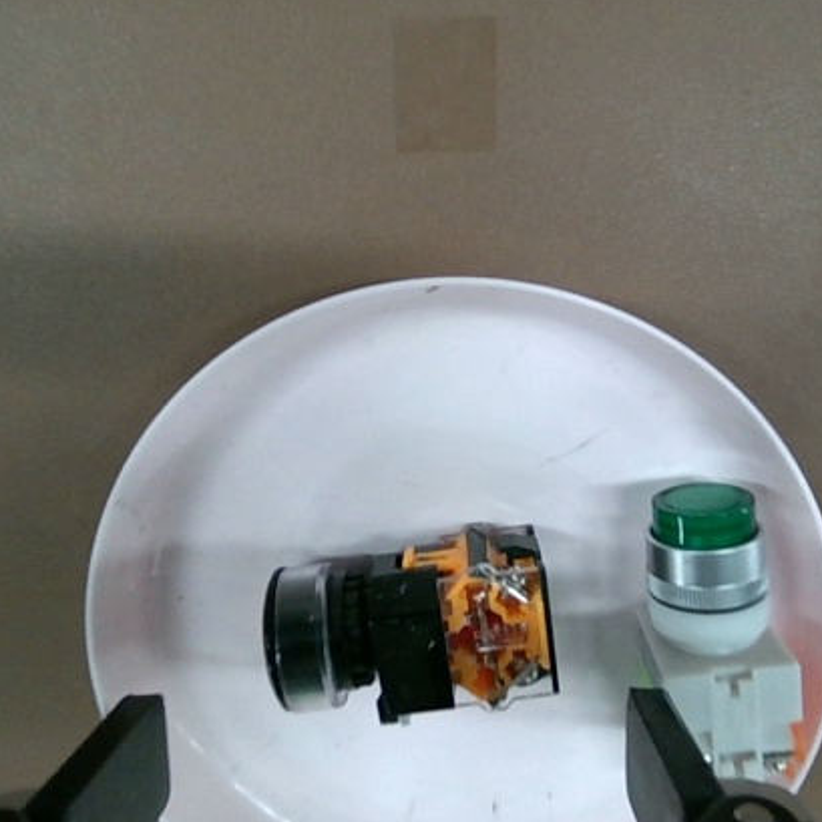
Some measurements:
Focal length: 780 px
Q1. To land on the orange switch at x=427, y=640, should the white plate at x=306, y=406 move up or down on screen?
A1. down

Q2. In the frame, are the gripper jaws left or right of the white plate at x=306, y=406?
A2. right

Q3. If the gripper moves 0.08 m straight forward, do its fingertips undershoot the position level with the white plate at x=306, y=406?
A3. nope

